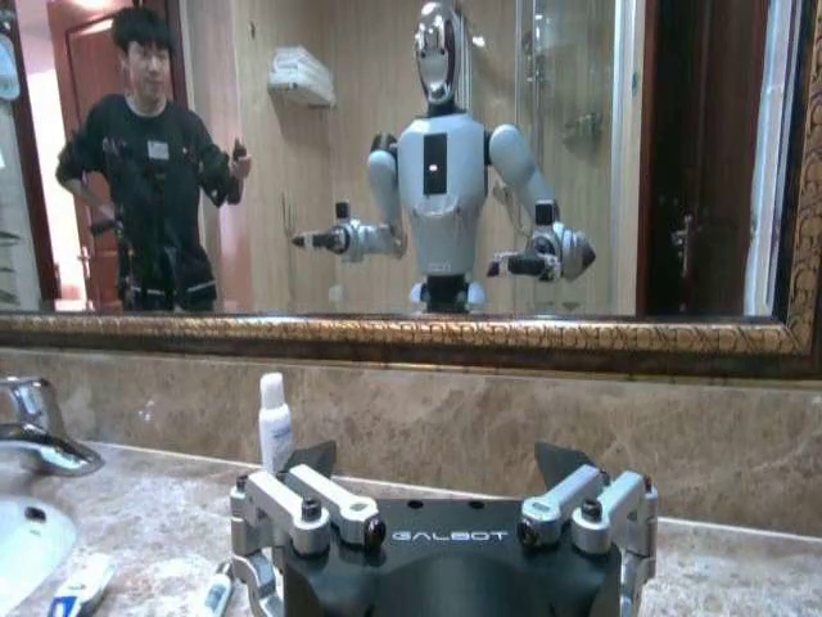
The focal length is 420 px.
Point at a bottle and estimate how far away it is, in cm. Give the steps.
Location: (276, 423)
Opposite edges: (259, 423), (292, 421)
Size in pixels = √((292 − 259)² + (423 − 421)²) = 33 px
Actual size ≈ 3.9 cm
Depth = focal length × actual size / size in pixels = 420 × 3.9 / 33 = 49.6 cm
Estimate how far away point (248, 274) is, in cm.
219.1
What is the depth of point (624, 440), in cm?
47.2
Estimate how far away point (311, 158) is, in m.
2.763
